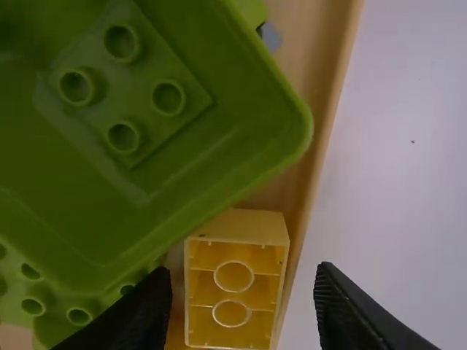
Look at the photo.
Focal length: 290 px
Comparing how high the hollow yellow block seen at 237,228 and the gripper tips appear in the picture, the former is higher.
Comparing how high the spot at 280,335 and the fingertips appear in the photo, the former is lower.
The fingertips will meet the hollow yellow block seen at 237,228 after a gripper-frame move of 0.1 cm to the left, 1.7 cm up and 0.6 cm forward.
